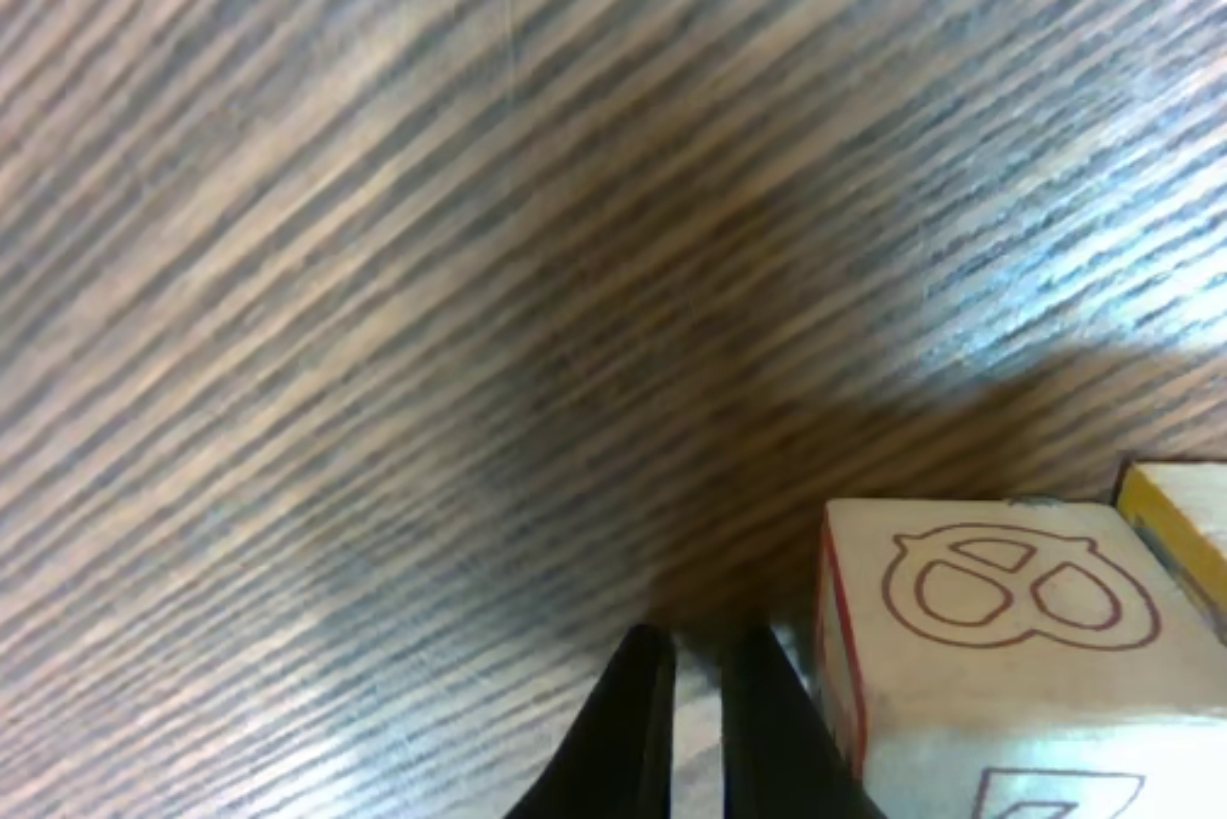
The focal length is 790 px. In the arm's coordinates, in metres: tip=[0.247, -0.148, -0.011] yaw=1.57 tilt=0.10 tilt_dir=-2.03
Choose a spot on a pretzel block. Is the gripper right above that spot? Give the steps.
Pretzel block: at (1036, 688)
Going straight down, the gripper lands at: (684, 653)
Gap right in the picture ~ 0.030 m
Gap up in the picture ~ 0.023 m, after correcting for the viewing angle (in raw pixels, the point is below the landing spot)
Picture right, in the arm's axes = (cos(yaw), sin(yaw)) = (cos(1.57), sin(1.57)) = (0.001, 1.000)
Picture up, in the arm's axes = (-sin(yaw), cos(yaw)) = (-1.000, 0.001)
Move = gap right * picture right + gap up * picture up = 0.030 * (0.001, 1.000) + 0.023 * (-1.000, 0.001) = (-0.023, 0.030) m
Target = tip + move = (0.247, -0.148) + (-0.023, 0.030) = (0.224, -0.118) m
Distance to move = sqrt((-0.023)**2 + 0.030**2) = 0.038 m
Lined up (within 0.02 m)? 0.038 >= 0.02, so no
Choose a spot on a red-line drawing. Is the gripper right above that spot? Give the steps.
Red-line drawing: at (1014, 555)
Going straight down, the gripper lands at: (684, 653)
Gap right in the picture ~ 0.033 m
Gap up in the picture ~ 0.024 m
Picture right, in the arm's axes = (cos(yaw), sin(yaw)) = (cos(1.57), sin(1.57)) = (0.001, 1.000)
Picture up, in the arm's axes = (-sin(yaw), cos(yaw)) = (-1.000, 0.001)
Move = gap right * picture right + gap up * picture up = 0.033 * (0.001, 1.000) + 0.024 * (-1.000, 0.001) = (-0.024, 0.033) m
Target = tip + move = (0.247, -0.148) + (-0.024, 0.033) = (0.223, -0.115) m
Distance to move = sqrt((-0.024)**2 + 0.033**2) = 0.041 m
Lined up (within 0.02 m)? 0.041 >= 0.02, so no
